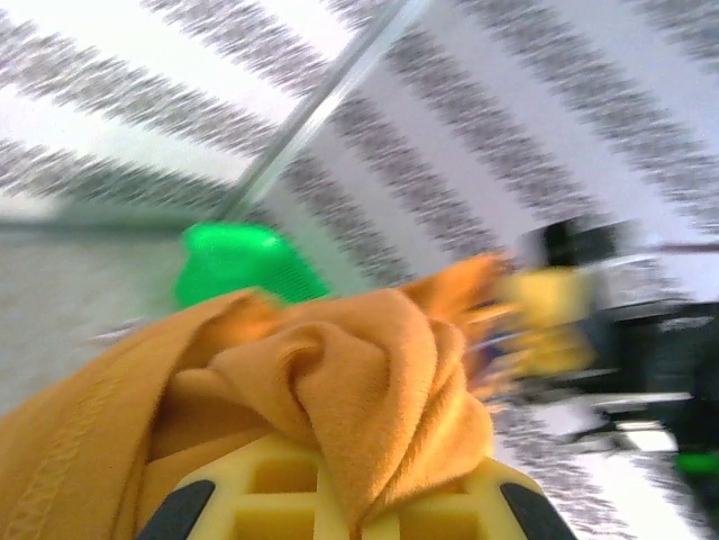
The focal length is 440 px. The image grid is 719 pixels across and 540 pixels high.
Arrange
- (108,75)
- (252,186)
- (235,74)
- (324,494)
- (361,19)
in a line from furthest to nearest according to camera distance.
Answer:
(252,186) > (361,19) > (235,74) > (108,75) > (324,494)

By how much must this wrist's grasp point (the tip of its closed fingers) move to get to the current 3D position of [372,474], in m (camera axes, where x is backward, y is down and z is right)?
(0.033, -0.007, 0.002)

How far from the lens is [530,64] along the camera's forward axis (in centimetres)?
63.3

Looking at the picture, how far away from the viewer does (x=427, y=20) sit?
0.68m

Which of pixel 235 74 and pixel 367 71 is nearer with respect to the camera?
pixel 235 74

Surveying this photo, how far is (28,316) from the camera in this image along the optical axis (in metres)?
0.47

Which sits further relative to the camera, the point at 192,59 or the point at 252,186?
the point at 252,186

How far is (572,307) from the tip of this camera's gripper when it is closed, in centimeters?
19.2

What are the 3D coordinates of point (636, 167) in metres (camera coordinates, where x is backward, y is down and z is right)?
(-0.594, -0.145, 0.386)

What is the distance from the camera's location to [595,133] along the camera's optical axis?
2.000 feet

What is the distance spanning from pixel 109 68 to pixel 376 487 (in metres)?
0.56

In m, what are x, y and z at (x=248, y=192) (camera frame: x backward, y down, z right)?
(-0.825, -0.151, -0.193)

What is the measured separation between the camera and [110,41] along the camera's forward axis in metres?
0.45

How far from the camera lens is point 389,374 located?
0.07 meters

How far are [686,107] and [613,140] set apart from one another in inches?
3.45

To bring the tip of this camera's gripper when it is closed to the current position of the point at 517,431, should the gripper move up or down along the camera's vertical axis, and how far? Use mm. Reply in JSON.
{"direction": "down", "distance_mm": 213}

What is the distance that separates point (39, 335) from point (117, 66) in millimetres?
301

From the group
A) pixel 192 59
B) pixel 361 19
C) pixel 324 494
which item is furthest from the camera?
pixel 361 19

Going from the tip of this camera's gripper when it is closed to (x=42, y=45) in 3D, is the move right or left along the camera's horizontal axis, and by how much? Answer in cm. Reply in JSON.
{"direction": "left", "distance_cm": 29.5}

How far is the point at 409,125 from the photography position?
71.2cm

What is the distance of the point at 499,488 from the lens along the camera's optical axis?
6.2cm

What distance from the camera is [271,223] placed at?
83.6 centimetres

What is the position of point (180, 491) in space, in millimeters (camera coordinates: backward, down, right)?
(-61, 30, -24)

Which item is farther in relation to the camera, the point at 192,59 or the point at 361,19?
the point at 361,19

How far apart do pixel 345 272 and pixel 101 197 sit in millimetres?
394

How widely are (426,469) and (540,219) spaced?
652mm

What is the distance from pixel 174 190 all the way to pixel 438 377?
28.62 inches
